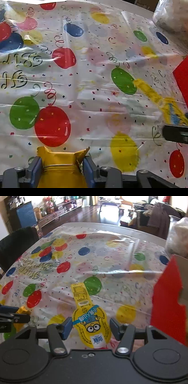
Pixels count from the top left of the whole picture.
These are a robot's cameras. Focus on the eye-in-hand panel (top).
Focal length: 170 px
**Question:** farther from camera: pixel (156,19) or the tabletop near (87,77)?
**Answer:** Pixel (156,19) is the more distant one.

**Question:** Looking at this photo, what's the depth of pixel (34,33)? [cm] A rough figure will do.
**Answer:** I'd estimate 28 cm.

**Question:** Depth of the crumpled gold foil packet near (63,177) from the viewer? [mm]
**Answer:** Looks like 132 mm.

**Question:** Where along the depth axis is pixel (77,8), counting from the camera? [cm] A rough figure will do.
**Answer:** 39 cm from the camera.

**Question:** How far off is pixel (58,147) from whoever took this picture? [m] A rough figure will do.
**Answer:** Estimated at 0.18 m.

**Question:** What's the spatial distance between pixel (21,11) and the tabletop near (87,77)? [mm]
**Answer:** About 215 mm apart.

